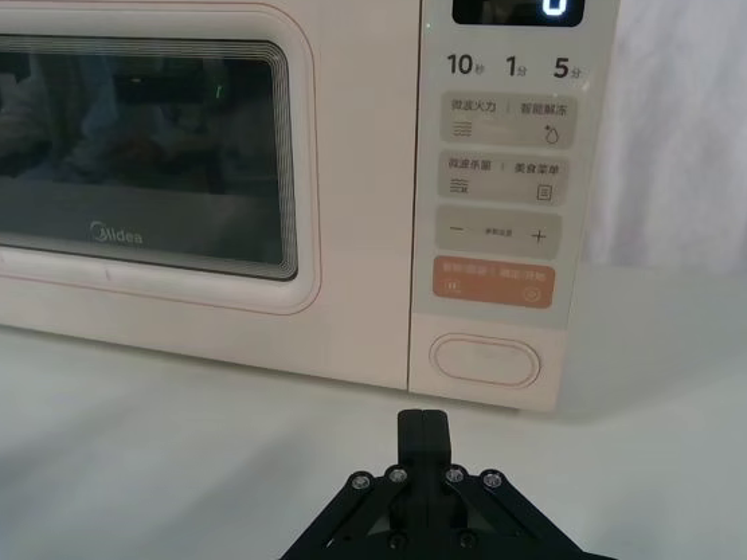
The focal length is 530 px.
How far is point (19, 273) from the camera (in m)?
0.333
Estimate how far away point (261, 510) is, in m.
0.239
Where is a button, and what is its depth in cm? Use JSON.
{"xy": [523, 234], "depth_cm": 24.8}
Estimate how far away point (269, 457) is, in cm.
26.9
